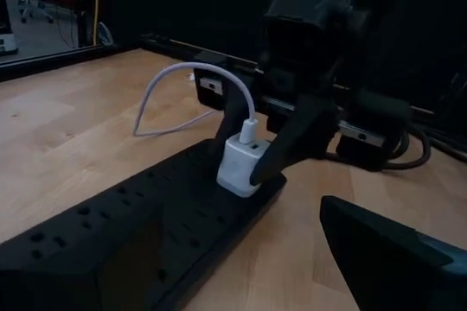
### Tapping the power strip @ [110, 233] on its right edge sends it which way, toward the centre or away from the centre of the image?
Away from the centre

### If the white charger @ [240, 164] were picked up and set down right beside the power strip @ [110, 233], would it have moved mostly away from the camera or toward the camera?
Toward the camera

### Would shifting the power strip @ [110, 233] to the right, in the camera's view, reduce its clearance from the white charger @ [240, 164]?
Yes

### If this image were a map with north pointing up, which of the power strip @ [110, 233] or the white charger @ [240, 164] would lie further north?
The white charger

